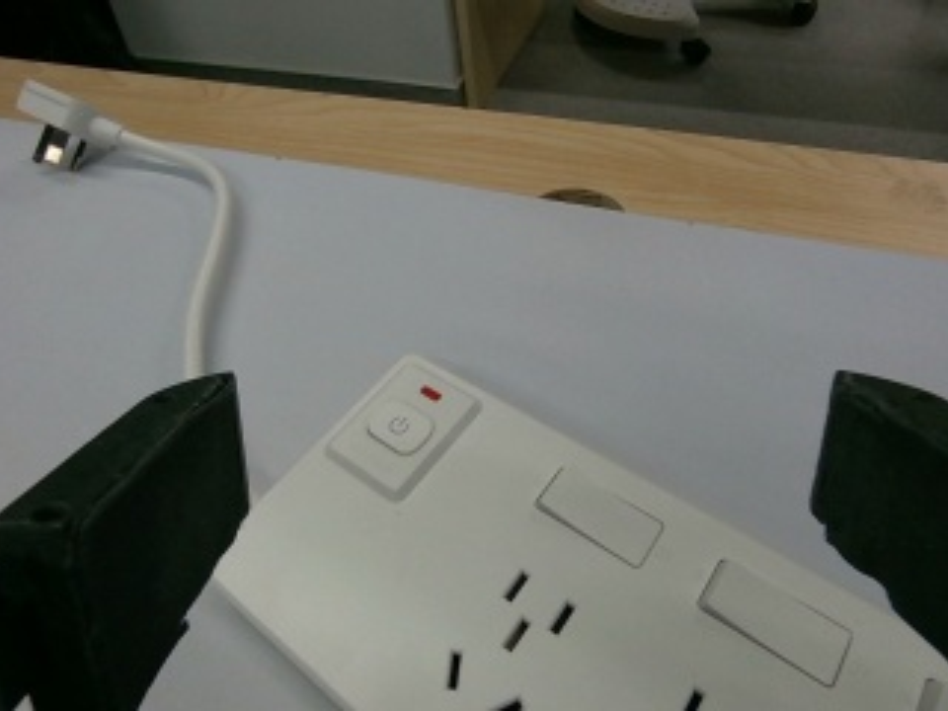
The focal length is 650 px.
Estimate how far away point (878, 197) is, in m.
0.294
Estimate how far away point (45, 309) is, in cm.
26.6
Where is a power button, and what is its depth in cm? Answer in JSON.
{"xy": [401, 428], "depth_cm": 17.9}
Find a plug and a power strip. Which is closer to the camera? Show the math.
Plug: pixel (78, 128), depth ≈ 31.4 cm
Power strip: pixel (463, 567), depth ≈ 15.4 cm
Comparison: 15.4 < 31.4
Closer to the camera: power strip
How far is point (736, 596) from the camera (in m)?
0.142
